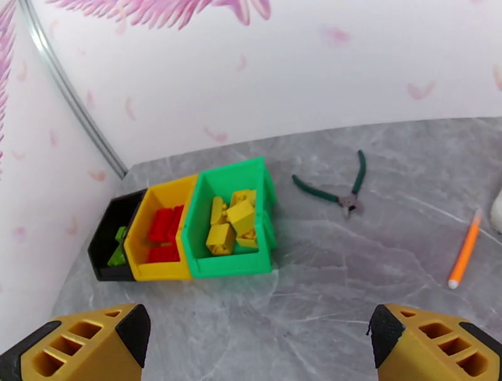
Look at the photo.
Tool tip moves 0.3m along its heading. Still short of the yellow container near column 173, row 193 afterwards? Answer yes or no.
Yes.

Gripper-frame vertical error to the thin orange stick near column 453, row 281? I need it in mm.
Down 117mm.

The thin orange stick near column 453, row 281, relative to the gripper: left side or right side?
Right.

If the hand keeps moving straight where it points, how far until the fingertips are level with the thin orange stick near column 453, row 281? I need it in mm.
About 101mm.

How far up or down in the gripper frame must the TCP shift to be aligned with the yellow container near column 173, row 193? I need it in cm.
Down 14.0cm.

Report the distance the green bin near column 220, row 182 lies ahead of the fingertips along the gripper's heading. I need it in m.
About 0.357m.

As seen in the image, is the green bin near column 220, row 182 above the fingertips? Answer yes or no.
Yes.

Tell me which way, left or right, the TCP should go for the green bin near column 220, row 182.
Left.

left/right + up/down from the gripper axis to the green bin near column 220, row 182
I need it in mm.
Left 66mm and down 109mm.

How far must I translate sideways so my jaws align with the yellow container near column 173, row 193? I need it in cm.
Left 16.1cm.

